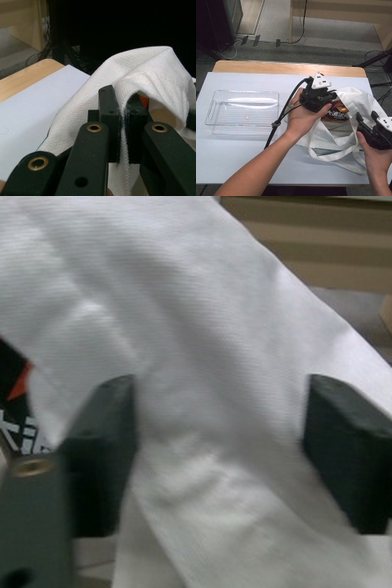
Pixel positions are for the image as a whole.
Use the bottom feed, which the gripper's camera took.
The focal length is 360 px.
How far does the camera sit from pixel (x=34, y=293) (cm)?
10.2 cm

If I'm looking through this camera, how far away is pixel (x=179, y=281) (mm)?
102 mm

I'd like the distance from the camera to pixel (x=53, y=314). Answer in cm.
10.5 cm

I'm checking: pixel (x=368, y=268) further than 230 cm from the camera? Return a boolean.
false

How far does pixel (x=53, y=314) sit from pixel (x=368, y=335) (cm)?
207.3 cm

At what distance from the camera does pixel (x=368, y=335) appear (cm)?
191.0 cm

